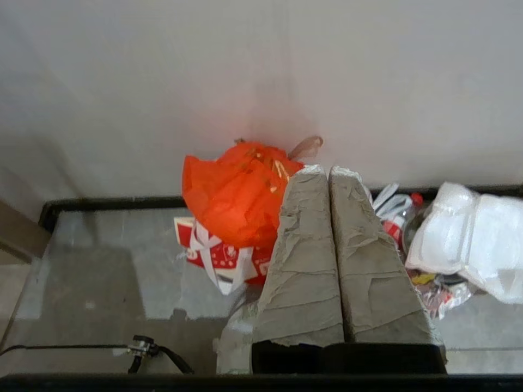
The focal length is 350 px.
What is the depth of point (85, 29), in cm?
49.6
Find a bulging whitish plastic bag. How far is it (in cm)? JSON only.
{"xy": [506, 241], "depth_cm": 69.4}
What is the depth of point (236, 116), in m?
0.647
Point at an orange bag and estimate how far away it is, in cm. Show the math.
Position in the image: (235, 185)
Endpoints: (250, 141), (257, 246)
Span in pixels = sqrt((257 - 250)**2 + (246 - 141)**2) = 105 px
True span ~ 19.4 cm
Depth = focal length * true span / span in pixels = 350 * 19.4 / 105 = 64.7 cm
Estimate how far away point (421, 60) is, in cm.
54.9
